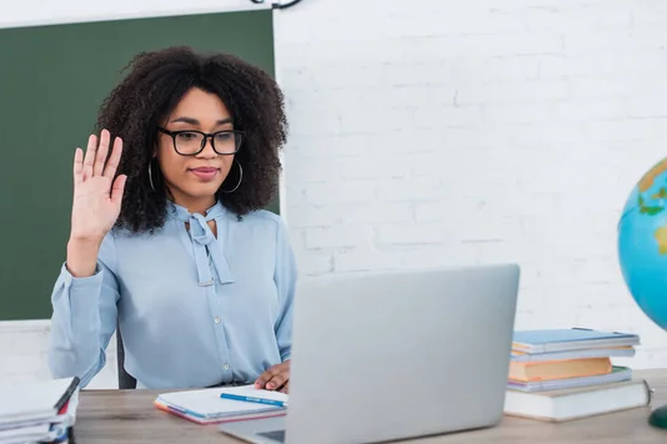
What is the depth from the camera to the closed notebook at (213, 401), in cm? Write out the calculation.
Edge pixels: (156, 407), (287, 396)
Physical span parallel to the image plane ~ 19.1 cm
Span in the image = sqrt((287 - 156)**2 + (407 - 396)**2) = 131 px
Focal length ~ 810 px
Depth = focal length * physical span / span in the image = 810 * 19.1 / 131 = 118.1 cm
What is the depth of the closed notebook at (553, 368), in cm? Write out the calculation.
Edge pixels: (508, 372), (612, 367)
Physical span parallel to the image plane ~ 14.5 cm
Span in the image = sqrt((612 - 508)**2 + (372 - 367)**2) = 104 px
Depth = focal length * physical span / span in the image = 810 * 14.5 / 104 = 112.9 cm
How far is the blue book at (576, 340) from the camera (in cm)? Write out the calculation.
Edge pixels: (512, 342), (639, 336)
Physical span parallel to the image plane ~ 17.9 cm
Span in the image = sqrt((639 - 512)**2 + (342 - 336)**2) = 127 px
Depth = focal length * physical span / span in the image = 810 * 17.9 / 127 = 114.2 cm
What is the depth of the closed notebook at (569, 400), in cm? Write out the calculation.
Edge pixels: (504, 407), (651, 395)
Physical span parallel to the image plane ~ 20.3 cm
Span in the image = sqrt((651 - 504)**2 + (407 - 395)**2) = 147 px
Depth = focal length * physical span / span in the image = 810 * 20.3 / 147 = 111.9 cm
